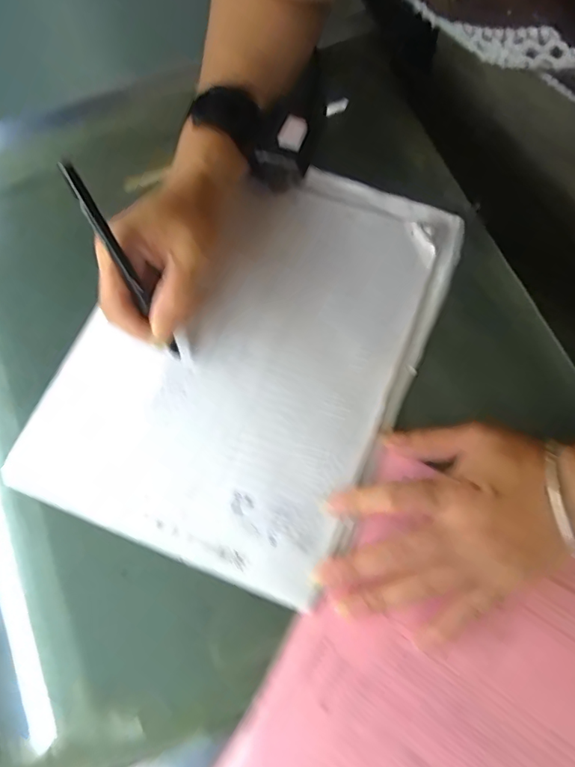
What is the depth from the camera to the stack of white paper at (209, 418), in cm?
35.1
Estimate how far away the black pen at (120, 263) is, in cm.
30.4
